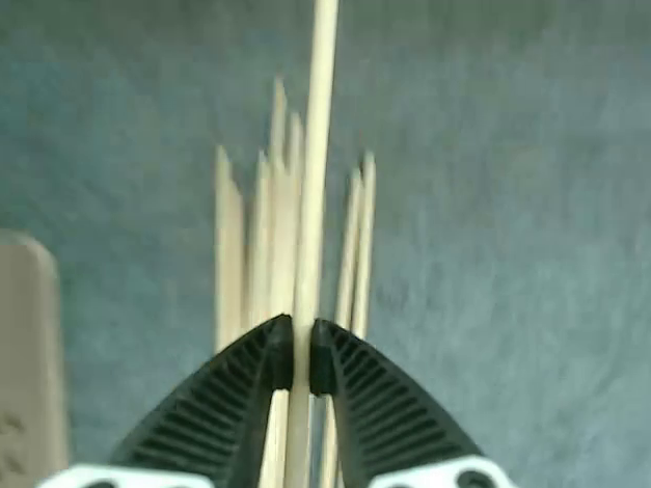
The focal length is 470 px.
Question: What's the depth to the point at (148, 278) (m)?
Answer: 0.239

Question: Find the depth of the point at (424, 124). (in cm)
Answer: 26.6

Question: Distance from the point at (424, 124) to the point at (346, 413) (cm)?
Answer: 20.6

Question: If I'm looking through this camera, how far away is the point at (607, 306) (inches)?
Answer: 9.4

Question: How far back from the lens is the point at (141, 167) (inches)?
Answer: 10.1

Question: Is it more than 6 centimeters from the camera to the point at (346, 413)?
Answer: Yes

